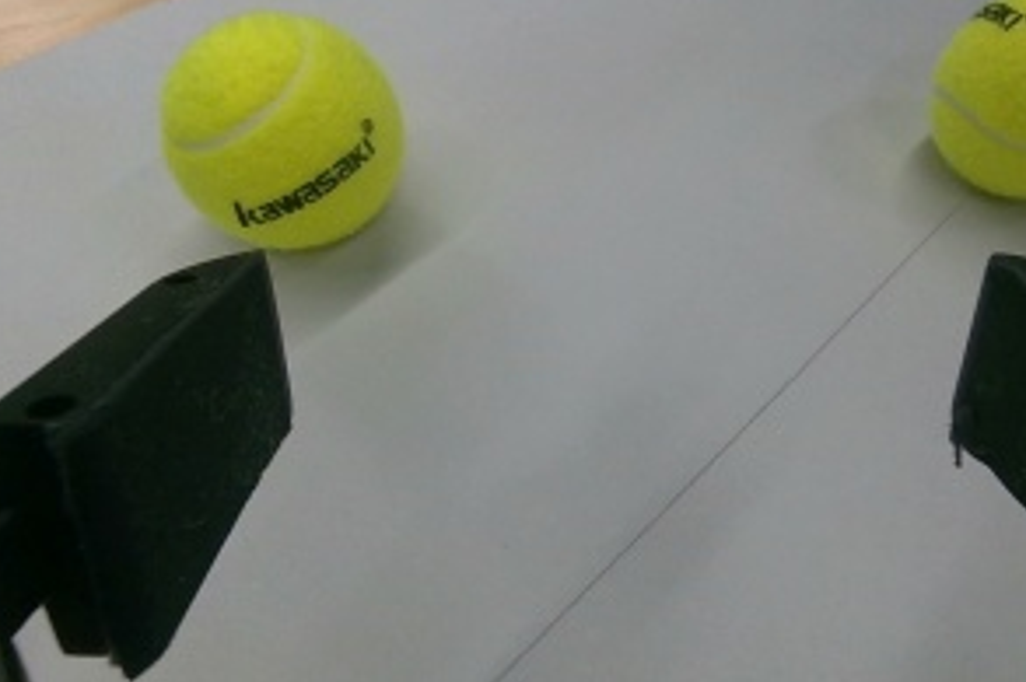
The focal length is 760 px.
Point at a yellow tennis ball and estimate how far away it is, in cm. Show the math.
Location: (281, 127)
Edges: (162, 129), (400, 129)
Size in pixels = 400 − 162 = 238 px
Actual size ≈ 6.1 cm
Distance from the camera = focal length × actual size / size in pixels = 760 × 6.1 / 238 = 19.5 cm
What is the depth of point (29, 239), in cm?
24.0
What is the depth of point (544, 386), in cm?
21.3
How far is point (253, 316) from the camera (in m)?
0.088
